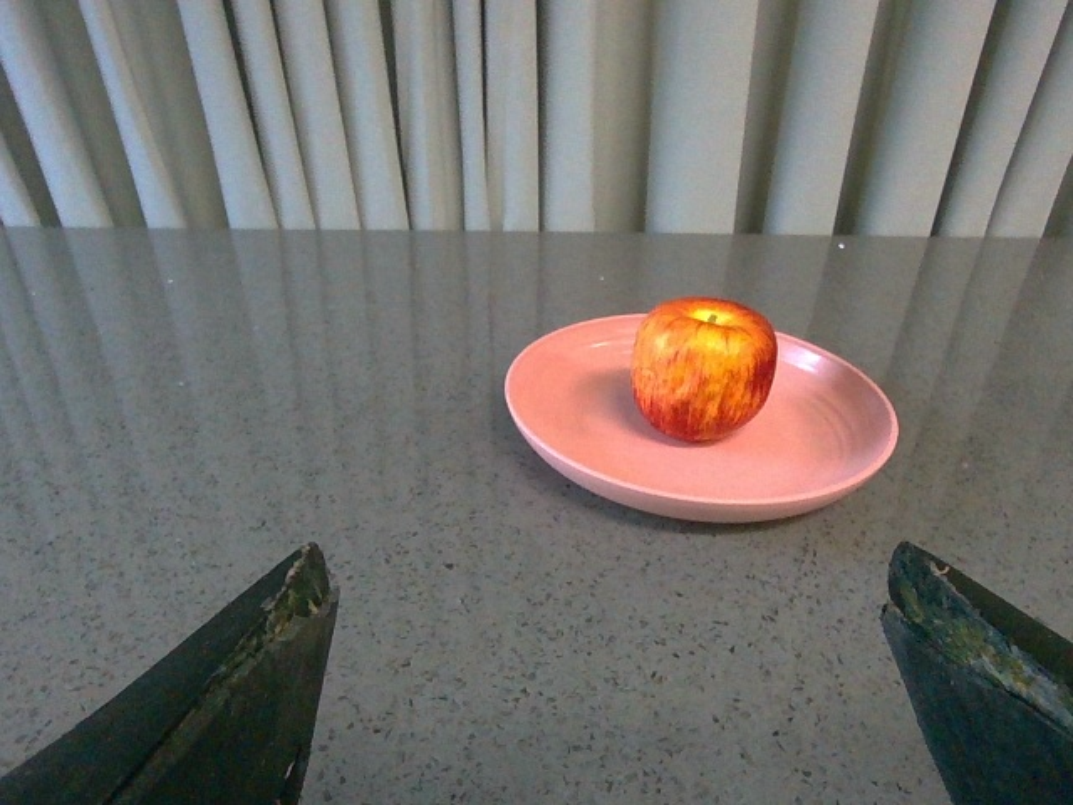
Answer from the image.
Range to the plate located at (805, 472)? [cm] The plate located at (805, 472) lies at roughly 31.6 cm from the camera.
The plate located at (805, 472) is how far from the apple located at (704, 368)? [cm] Straight-line distance, the apple located at (704, 368) to the plate located at (805, 472): 7.2 cm.
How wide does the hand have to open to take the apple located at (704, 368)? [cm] The estimated width of the apple located at (704, 368) is 6.5 cm.
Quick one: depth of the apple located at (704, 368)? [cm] Measured from the camera, the apple located at (704, 368) is 30.1 cm away.
